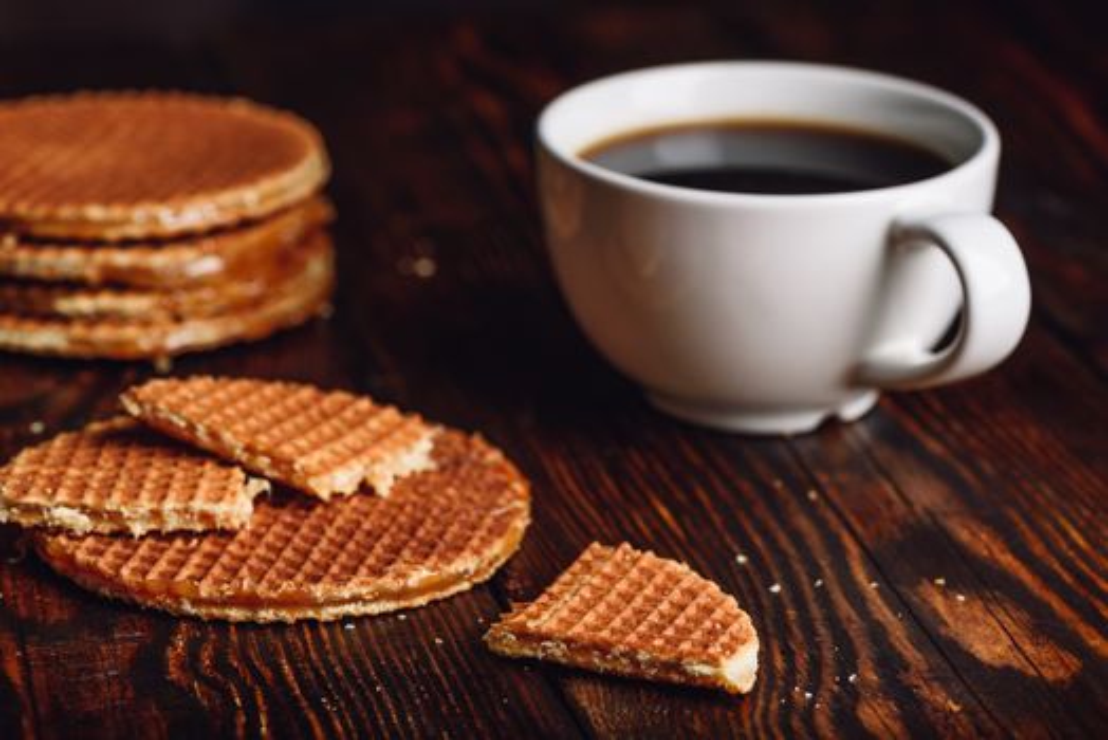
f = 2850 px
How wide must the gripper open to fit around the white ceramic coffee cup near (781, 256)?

Approx. 10.0 centimetres.

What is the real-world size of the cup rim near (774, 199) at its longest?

Approx. 9.6 centimetres.

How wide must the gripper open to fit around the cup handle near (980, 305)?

Approx. 3.1 centimetres.

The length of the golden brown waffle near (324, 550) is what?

Approx. 9.1 centimetres.

